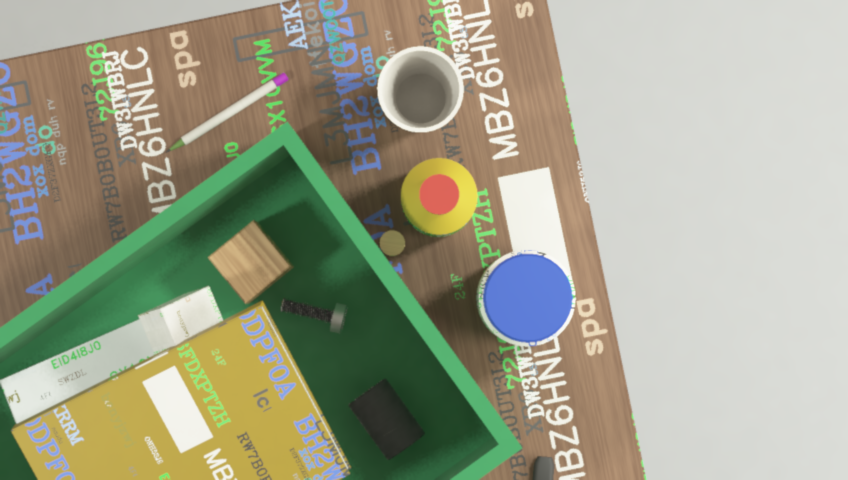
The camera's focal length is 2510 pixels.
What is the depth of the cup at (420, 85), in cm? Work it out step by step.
Real span ≈ 6.7 cm
Edge pixels: (420, 47), (420, 131)
Apparent span = 131 - 47 = 84 px
Depth = focal length × real span / apparent span = 2510 × 6.7 / 84 = 200.2 cm
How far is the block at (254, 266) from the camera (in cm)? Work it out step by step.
Real span ≈ 4.7 cm
Edge pixels: (231, 238), (269, 285)
Apparent span = √((269 - 231)² + (285 - 238)²) = 60 px
Depth = focal length × real span / apparent span = 2510 × 4.7 / 60 = 196.6 cm
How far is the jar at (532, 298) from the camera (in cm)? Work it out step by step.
Real span ≈ 7.4 cm
Edge pixels: (477, 298), (574, 298)
Apparent span = 574 - 477 = 97 px
Depth = focal length × real span / apparent span = 2510 × 7.4 / 97 = 191.5 cm
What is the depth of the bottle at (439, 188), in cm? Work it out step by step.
Real span ≈ 5.9 cm
Edge pixels: (439, 158), (439, 236)
Apparent span = 236 - 158 = 78 px
Depth = focal length × real span / apparent span = 2510 × 5.9 / 78 = 189.9 cm
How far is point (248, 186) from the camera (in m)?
1.986
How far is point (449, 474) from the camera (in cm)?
191.9
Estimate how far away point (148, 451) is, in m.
1.873
